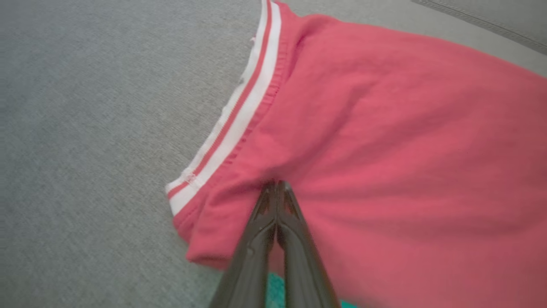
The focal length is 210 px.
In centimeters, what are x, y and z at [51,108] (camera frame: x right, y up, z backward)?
(-16.5, 4.6, -14.9)

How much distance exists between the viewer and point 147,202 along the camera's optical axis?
116mm

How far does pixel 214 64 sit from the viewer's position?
161 millimetres

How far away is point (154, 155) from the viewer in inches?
5.00

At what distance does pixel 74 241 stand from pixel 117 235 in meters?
0.025

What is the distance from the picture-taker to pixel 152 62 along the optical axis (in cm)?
16.4

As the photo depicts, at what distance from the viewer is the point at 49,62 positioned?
171mm

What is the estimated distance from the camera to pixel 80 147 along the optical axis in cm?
13.3

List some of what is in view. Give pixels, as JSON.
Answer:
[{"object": "red cloth", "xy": [384, 128]}]

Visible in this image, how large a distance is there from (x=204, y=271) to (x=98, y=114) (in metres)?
0.132

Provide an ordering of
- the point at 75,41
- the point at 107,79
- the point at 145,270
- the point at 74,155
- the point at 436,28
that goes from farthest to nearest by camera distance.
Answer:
1. the point at 436,28
2. the point at 75,41
3. the point at 107,79
4. the point at 74,155
5. the point at 145,270

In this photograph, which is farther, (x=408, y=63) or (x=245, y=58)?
(x=245, y=58)

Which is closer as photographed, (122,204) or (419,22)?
(122,204)

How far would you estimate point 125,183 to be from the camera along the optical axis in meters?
0.121

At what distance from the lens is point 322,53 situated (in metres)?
0.120

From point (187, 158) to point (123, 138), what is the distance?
1.91 inches

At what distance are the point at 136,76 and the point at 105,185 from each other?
0.088 meters

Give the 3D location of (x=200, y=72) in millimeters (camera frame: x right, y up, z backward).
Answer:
(-55, 74, -157)
